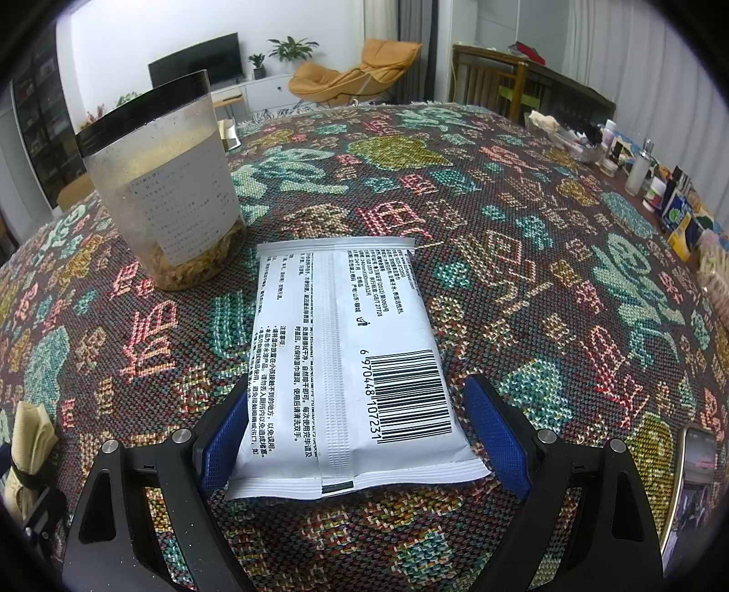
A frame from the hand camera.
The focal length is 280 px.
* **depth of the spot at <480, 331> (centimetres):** 14
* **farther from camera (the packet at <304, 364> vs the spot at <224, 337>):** spot at <224, 337>
